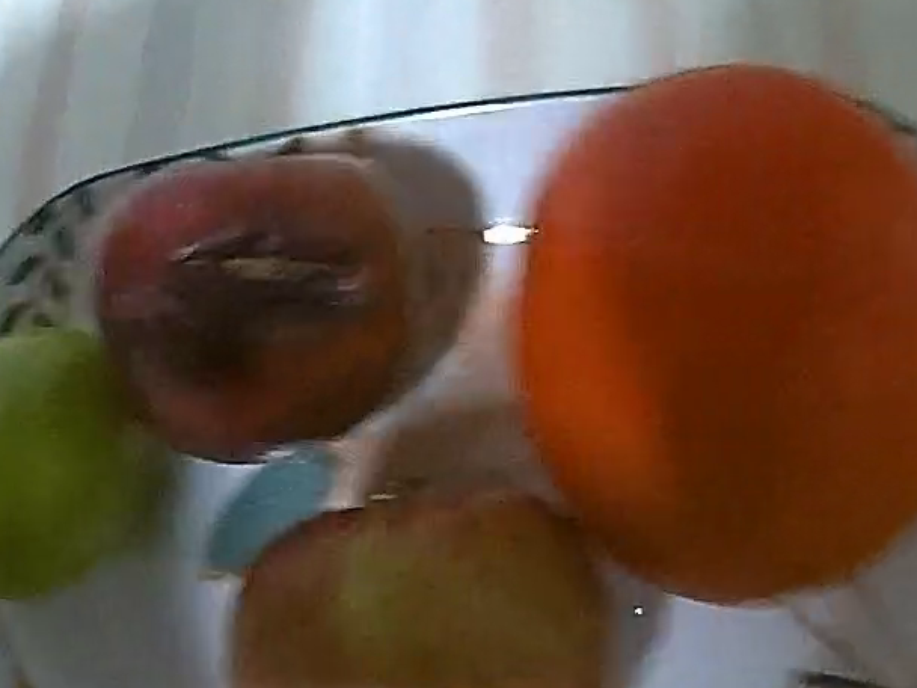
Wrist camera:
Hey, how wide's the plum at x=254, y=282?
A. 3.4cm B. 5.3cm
B
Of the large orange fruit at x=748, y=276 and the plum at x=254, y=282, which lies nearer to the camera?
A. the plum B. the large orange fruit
B
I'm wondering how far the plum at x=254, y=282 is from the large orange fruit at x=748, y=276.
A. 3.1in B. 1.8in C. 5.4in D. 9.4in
A
